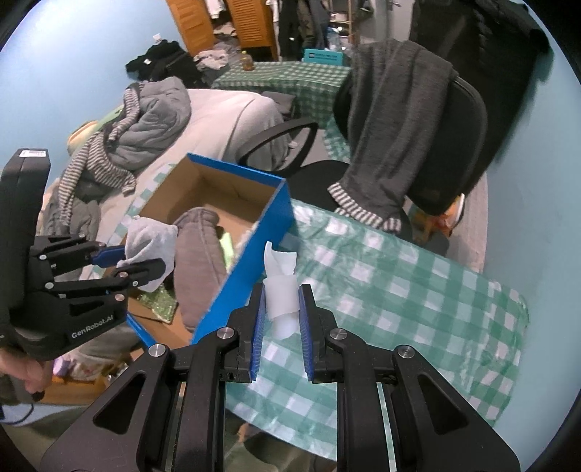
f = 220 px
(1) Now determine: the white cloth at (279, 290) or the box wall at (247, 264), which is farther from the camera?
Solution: Probably the box wall.
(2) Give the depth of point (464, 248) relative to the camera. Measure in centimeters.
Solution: Its depth is about 59.4 cm.
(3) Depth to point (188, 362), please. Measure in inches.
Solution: Depth: 2.4 in.
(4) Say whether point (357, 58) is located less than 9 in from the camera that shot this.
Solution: No
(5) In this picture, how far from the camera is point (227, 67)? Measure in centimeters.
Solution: It's 158.6 cm away.
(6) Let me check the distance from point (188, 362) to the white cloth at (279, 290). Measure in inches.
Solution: They're about 2.5 in apart.
